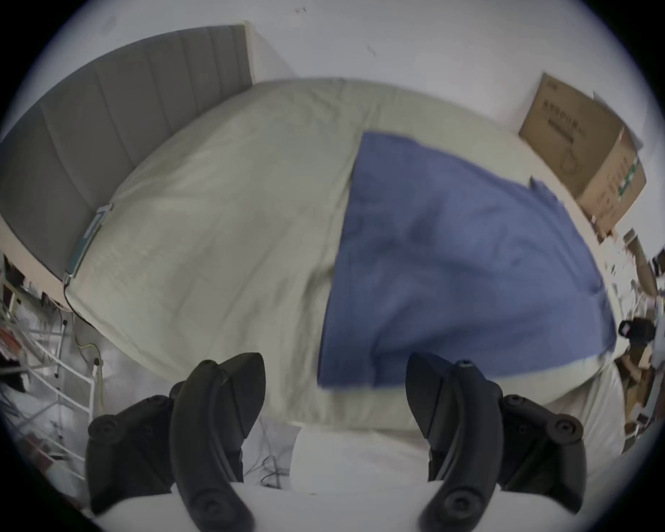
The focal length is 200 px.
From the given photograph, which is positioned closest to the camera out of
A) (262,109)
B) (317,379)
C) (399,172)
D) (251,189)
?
(317,379)

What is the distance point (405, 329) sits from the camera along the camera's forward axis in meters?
0.153

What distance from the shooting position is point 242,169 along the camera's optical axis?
25.6 cm

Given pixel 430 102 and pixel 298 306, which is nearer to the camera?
pixel 298 306

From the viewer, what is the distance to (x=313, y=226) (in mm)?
201

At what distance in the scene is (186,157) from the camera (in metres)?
0.295

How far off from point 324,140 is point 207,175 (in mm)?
196

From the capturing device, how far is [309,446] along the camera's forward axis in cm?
11.3

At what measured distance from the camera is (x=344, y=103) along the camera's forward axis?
43.1 centimetres

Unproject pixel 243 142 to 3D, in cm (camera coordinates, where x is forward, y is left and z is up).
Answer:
(30.6, 16.2, 22.5)

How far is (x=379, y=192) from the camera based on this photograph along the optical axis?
9.25 inches

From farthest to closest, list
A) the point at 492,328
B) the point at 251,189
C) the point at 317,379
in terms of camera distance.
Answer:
the point at 251,189
the point at 492,328
the point at 317,379

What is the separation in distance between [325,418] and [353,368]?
4.4cm

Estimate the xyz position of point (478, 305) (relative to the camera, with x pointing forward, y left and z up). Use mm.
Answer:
(168, -147, -39)

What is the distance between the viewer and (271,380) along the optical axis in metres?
0.128

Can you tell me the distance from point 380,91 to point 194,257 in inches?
32.17

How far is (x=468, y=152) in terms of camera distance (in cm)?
33.8

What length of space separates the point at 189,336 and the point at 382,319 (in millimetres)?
162

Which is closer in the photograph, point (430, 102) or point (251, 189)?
point (251, 189)

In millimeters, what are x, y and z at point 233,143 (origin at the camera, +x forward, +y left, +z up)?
(306, 183, 226)

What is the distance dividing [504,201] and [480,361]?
278 mm

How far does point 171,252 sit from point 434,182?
1.155 ft

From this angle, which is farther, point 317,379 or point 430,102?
point 430,102
